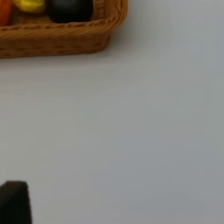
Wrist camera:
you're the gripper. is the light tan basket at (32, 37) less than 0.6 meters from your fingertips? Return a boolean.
True
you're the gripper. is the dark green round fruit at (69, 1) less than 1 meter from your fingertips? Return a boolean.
True
